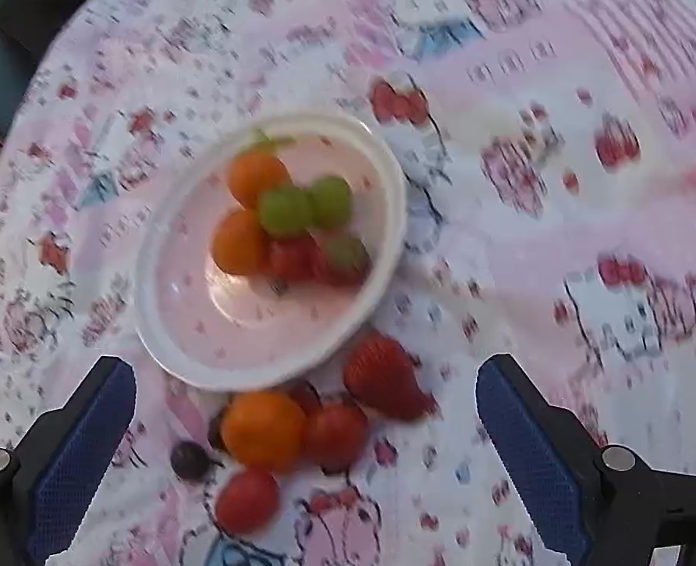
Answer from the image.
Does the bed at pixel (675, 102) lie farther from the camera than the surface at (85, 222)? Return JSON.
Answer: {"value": false}
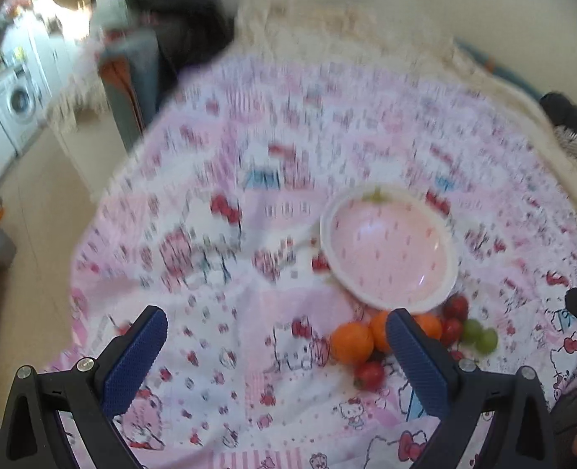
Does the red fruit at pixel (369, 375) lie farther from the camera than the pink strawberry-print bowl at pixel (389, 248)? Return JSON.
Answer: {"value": false}
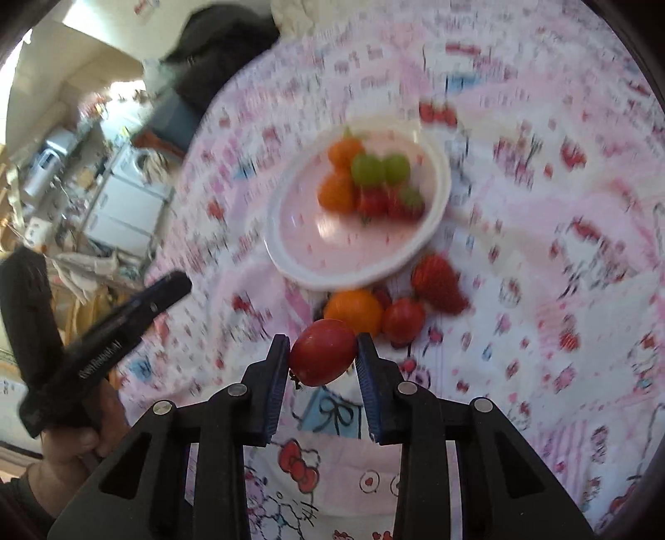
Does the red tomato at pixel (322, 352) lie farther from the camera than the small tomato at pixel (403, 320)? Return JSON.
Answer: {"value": false}
